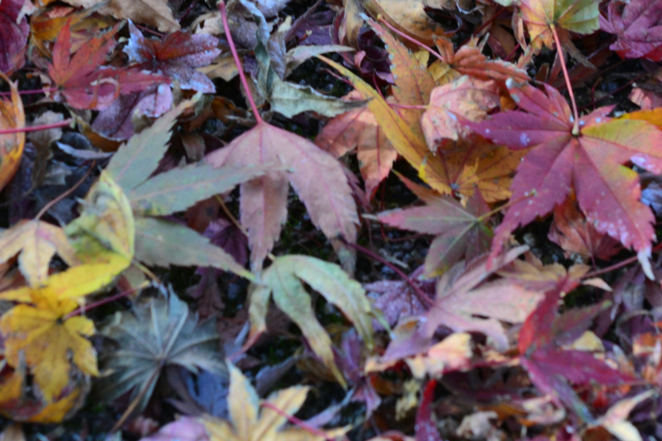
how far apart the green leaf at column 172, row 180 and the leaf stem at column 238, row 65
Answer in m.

The distance of the green leaf at column 172, row 180 from the leaf stem at column 238, row 65 is about 0.052m.

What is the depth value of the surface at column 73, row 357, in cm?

From where the picture was taken, the surface at column 73, row 357 is about 38.4cm away.

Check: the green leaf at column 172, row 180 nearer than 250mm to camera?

no

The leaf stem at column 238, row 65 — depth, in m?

The estimated depth of the leaf stem at column 238, row 65 from the camera is 0.441m.

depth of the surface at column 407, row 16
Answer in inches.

The distance between the lens and the surface at column 407, row 16 is 18.4in.

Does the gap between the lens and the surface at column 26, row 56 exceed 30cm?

yes

